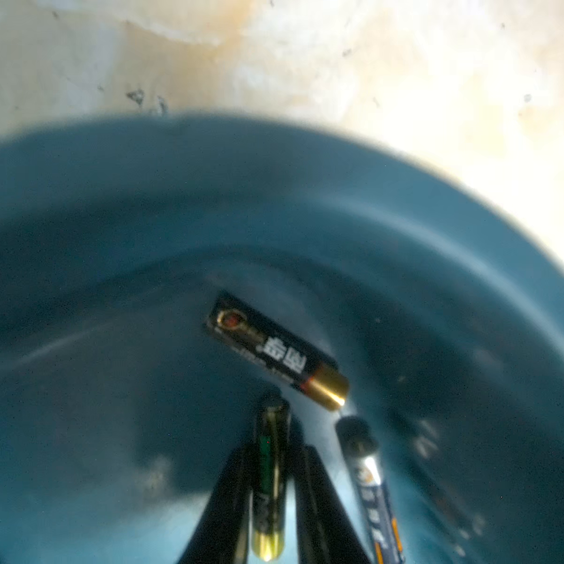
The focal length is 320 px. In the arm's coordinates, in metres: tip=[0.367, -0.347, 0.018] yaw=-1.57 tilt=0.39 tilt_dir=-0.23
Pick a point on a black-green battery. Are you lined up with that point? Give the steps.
Black-green battery: at (270, 478)
Where the gripper would land: (282, 461)
Offset right in the image ≈ -0.004 m
Offset up in the image ≈ 0.001 m
Image right, in the arm's axes = (cos(yaw), sin(yaw)) = (cos(-1.57), sin(-1.57)) = (0.001, -1.000)
Image up, in the arm's axes = (-sin(yaw), cos(yaw)) = (1.000, 0.001)
Move = offset right · image right + offset up · image up = -0.004 · (0.001, -1.000) + 0.001 · (1.000, 0.001) = (0.001, 0.004) m
New position = tip + move = (0.367, -0.347) + (0.001, 0.004) = (0.368, -0.343) m
Length of the move = √(0.001² + 0.004²) = 0.004 m
Lined up (within 0.02 m)? 0.004 < 0.02, so yes
